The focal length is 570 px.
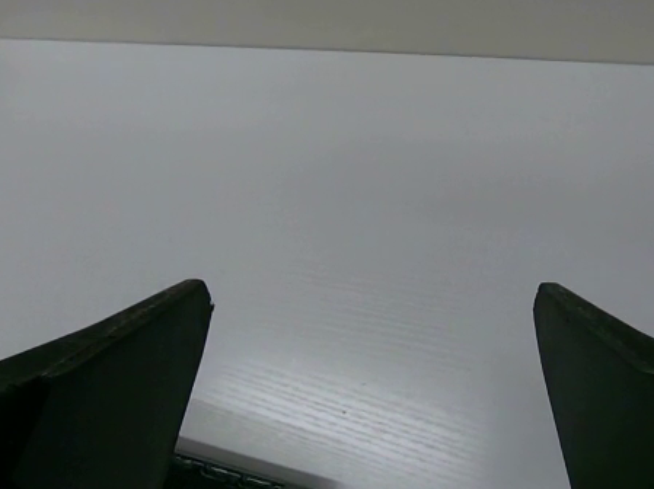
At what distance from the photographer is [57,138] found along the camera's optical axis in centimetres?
58.5

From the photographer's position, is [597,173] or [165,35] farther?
[165,35]

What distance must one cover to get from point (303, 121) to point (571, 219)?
231 mm

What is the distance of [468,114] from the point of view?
426 mm

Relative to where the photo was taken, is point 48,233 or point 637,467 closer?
point 637,467

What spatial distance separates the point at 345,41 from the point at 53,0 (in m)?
0.291

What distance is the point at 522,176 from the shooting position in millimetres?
397

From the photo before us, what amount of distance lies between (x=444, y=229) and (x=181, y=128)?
0.265 meters

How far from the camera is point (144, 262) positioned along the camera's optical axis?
50.2cm

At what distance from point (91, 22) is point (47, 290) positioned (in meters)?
0.261

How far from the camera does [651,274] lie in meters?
0.348

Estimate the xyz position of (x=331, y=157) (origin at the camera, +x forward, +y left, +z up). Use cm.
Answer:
(46.1, -0.4, 7.0)

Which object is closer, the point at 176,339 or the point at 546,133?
the point at 176,339

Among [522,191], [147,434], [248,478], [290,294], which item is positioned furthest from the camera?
[290,294]

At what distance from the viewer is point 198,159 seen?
512 millimetres

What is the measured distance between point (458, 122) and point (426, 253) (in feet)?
0.346

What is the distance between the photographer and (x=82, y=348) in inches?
3.96

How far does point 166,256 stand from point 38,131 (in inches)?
8.79

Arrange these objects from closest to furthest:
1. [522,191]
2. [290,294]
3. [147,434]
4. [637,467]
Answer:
[637,467]
[147,434]
[522,191]
[290,294]

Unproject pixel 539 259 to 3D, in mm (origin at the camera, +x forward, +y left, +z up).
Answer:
(378, -145, -11)

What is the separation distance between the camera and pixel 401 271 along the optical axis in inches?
16.29

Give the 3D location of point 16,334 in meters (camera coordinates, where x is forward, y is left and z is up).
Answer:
(0.530, 0.268, -0.077)

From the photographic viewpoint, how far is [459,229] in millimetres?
405
